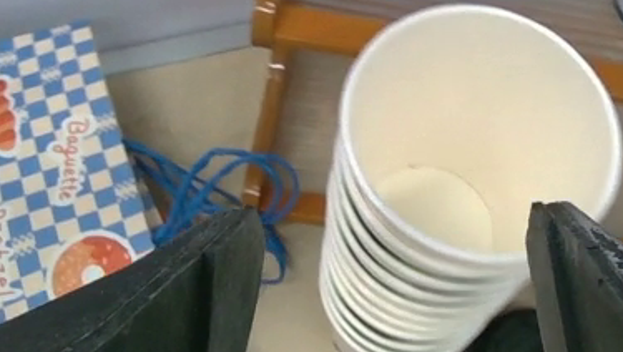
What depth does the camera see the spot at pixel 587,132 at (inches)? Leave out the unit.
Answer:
8.7
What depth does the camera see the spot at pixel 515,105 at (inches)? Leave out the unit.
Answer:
9.5
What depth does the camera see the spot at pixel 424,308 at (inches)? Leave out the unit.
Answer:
10.6
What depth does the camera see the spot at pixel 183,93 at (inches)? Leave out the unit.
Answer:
20.8
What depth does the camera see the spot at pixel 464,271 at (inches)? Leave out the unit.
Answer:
9.1
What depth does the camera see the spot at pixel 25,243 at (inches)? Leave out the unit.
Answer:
17.3
